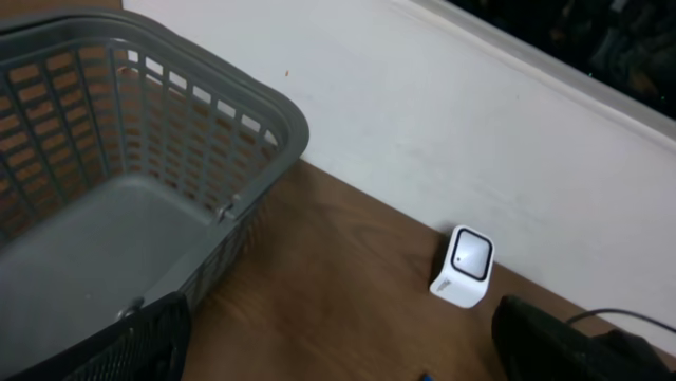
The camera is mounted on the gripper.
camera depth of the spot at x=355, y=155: 683 mm
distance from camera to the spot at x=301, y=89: 632 mm
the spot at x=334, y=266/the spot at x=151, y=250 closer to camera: The spot at x=151, y=250
